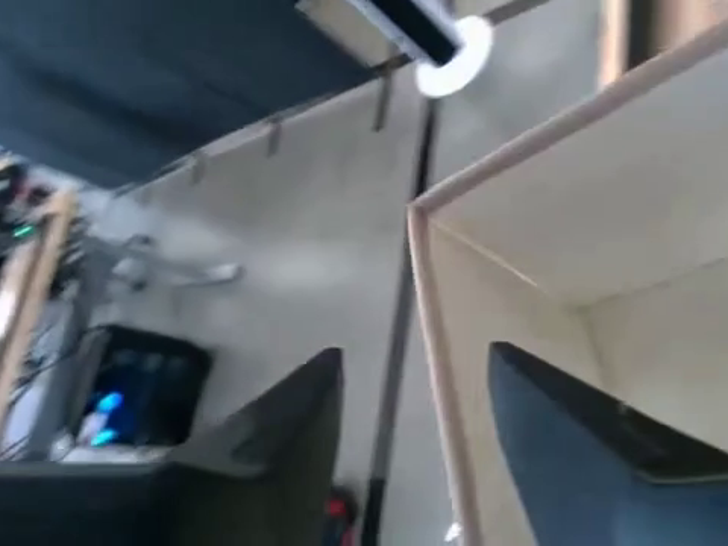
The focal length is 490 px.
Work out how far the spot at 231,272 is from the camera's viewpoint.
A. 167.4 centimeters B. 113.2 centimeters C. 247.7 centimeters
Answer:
C
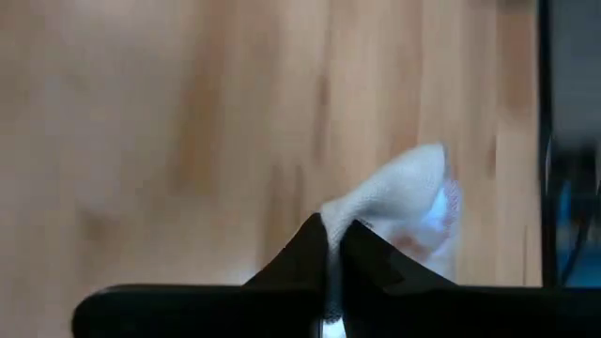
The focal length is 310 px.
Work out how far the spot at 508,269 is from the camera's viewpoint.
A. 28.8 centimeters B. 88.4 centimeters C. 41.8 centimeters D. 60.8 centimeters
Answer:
A
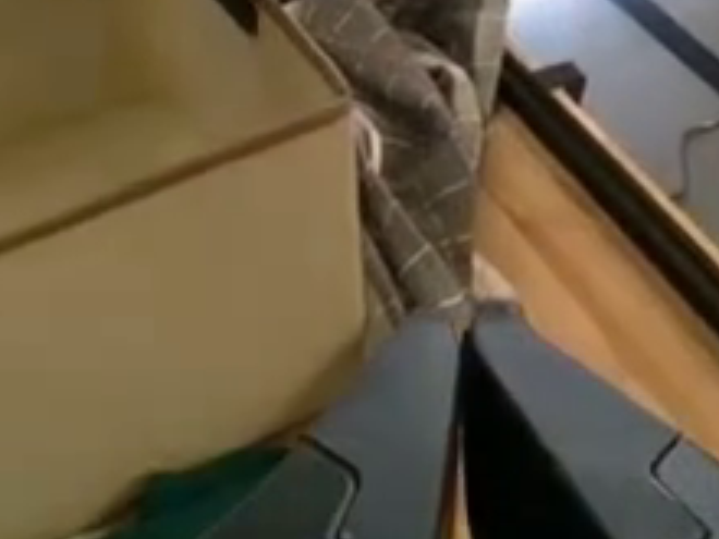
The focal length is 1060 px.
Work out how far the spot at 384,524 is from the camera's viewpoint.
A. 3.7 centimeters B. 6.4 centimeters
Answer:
B
